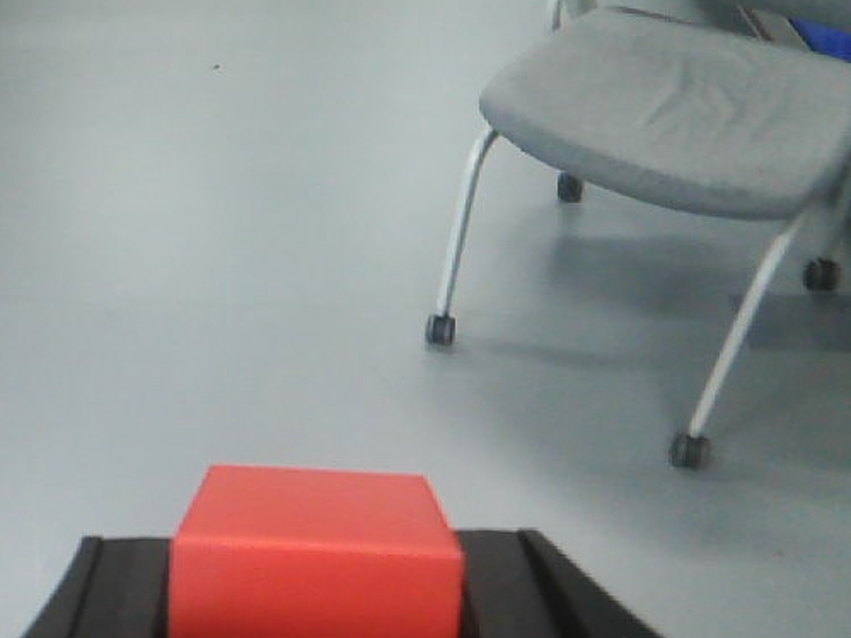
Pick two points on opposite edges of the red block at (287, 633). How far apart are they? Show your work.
Real size ≈ 3.5 cm
Endpoints: (169, 633), (456, 633)
Apparent size = 456 − 169 = 287 px
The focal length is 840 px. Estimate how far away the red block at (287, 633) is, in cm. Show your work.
Distance = focal length × real size ÷ apparent size = 840 × 3.5 ÷ 287 = 10.2 cm
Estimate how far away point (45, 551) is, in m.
1.242
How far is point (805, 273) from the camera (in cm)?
149.9
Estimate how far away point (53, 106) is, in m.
2.130
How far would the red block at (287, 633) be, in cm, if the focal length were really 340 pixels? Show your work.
Distance = focal length × real size ÷ apparent size = 340 × 3.5 ÷ 287 = 4.1 cm
